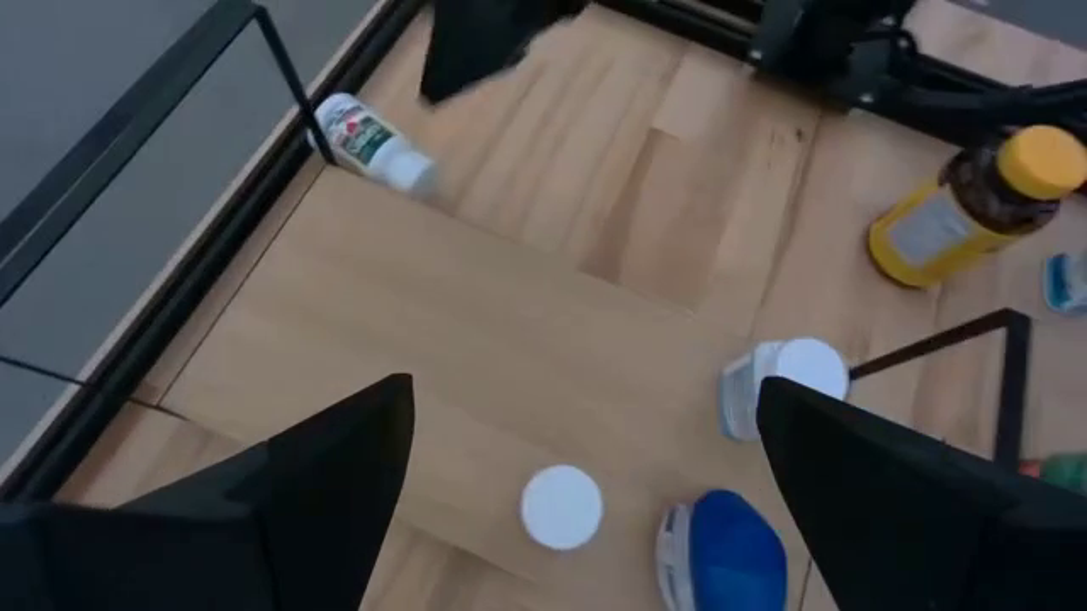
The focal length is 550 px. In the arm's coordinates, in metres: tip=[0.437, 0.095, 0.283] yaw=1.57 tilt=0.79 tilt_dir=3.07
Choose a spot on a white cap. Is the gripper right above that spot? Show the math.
White cap: pixel (561, 498)
Where the gripper would land: (545, 498)
Error right in the picture ≈ 0.008 m
Error up in the picture ≈ 0.001 m
Picture right, in the arm's axes = (cos(yaw), sin(yaw)) = (cos(1.57), sin(1.57)) = (0.001, 1.000)
Picture up, in the arm's axes = (-sin(yaw), cos(yaw)) = (-1.000, 0.001)
Move = error right * picture right + error up * picture up = 0.008 * (0.001, 1.000) + 0.001 * (-1.000, 0.001) = (-0.001, 0.008) m
Goal = tip + move = (0.437, 0.095) + (-0.001, 0.008) = (0.436, 0.103) m
Distance to move = sqrt((-0.001)^2 + 0.008^2) = 0.008 m
Lined up (within 0.02 m)? 0.008 < 0.02, so yes
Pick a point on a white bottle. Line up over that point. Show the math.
White bottle: pixel (376, 151)
Where the gripper would land: (545, 498)
Error right in the picture ≈ -0.122 m
Error up in the picture ≈ 0.251 m
Picture right, in the arm's axes = (cos(yaw), sin(yaw)) = (cos(1.57), sin(1.57)) = (0.001, 1.000)
Picture up, in the arm's axes = (-sin(yaw), cos(yaw)) = (-1.000, 0.001)
Move = error right * picture right + error up * picture up = -0.122 * (0.001, 1.000) + 0.251 * (-1.000, 0.001) = (-0.251, -0.122) m
Goal = tip + move = (0.437, 0.095) + (-0.251, -0.122) = (0.186, -0.027) m
Distance to move = sqrt((-0.251)^2 + (-0.122)^2) = 0.279 m
Lined up before moving (within 0.02 m)? 0.279 >= 0.02, so no
